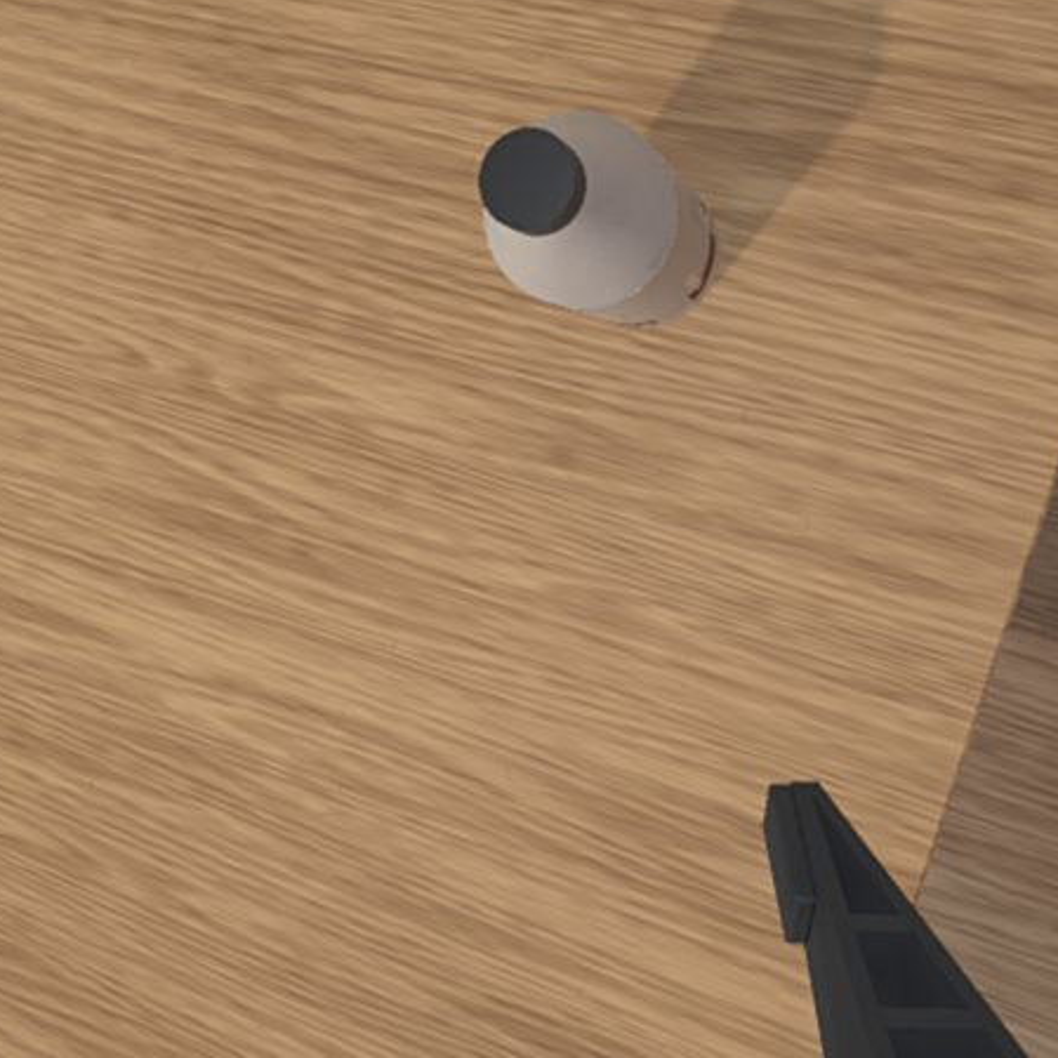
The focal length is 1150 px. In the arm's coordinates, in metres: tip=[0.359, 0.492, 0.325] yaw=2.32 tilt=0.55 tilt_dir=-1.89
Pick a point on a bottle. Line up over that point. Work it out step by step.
Bottle: pixel (597, 220)
Spot straight below the gripper: (759, 502)
Gap right in the image ~ -0.038 m
Gap up in the image ~ 0.099 m
Image right, in the arm's axes = (cos(yaw), sin(yaw)) = (cos(2.32), sin(2.32)) = (-0.681, 0.732)
Image up, in the arm's axes = (-sin(yaw), cos(yaw)) = (-0.732, -0.681)
Move = gap right * image right + gap up * image up = -0.038 * (-0.681, 0.732) + 0.099 * (-0.732, -0.681) = (-0.047, -0.095) m
Target = tip + move = (0.359, 0.492) + (-0.047, -0.095) = (0.312, 0.397) m
Distance to move = sqrt((-0.047)**2 + (-0.095)**2) = 0.106 m
Lined up before moving (within 0.02 m)? 0.106 >= 0.02, so no
